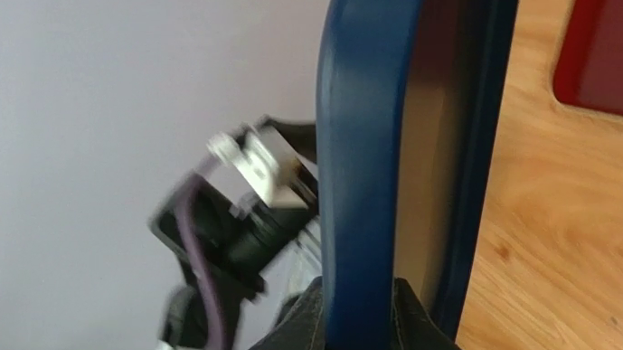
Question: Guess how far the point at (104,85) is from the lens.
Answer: Approx. 75.7 cm

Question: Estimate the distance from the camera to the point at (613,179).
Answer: Approx. 44.4 cm

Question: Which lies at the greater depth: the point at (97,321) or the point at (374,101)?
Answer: The point at (97,321)

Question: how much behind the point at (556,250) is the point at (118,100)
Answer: Approx. 28.4 cm

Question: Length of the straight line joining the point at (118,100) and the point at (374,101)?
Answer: Approx. 73.2 cm

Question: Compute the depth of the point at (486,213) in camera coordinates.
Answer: Approx. 56.8 cm

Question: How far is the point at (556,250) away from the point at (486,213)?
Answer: Approx. 9.5 cm

